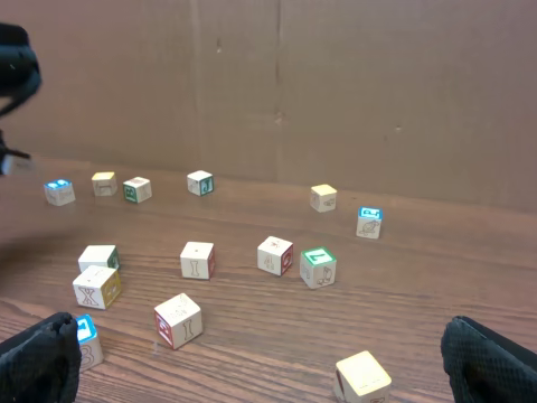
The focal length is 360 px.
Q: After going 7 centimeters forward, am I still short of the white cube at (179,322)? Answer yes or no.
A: yes
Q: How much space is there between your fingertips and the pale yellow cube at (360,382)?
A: 19.4 centimeters
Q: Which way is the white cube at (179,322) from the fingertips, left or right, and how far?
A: 7.8 centimeters left
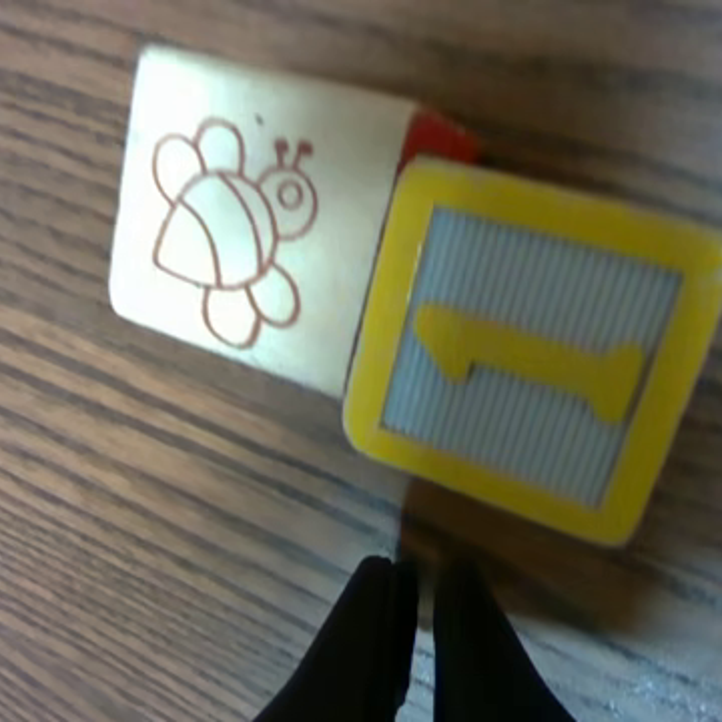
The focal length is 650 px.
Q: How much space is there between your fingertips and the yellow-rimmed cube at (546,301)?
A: 5.6 centimeters
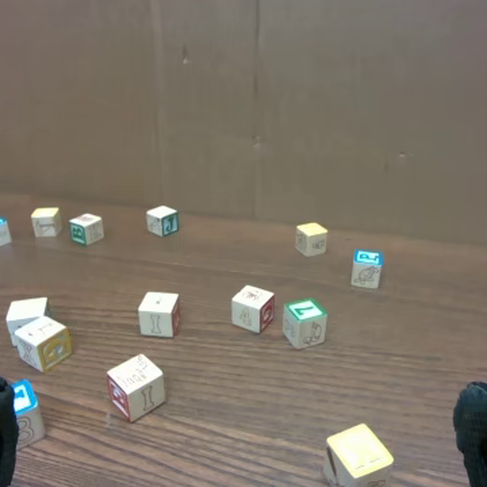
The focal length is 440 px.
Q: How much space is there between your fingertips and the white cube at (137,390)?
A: 23.6 centimeters
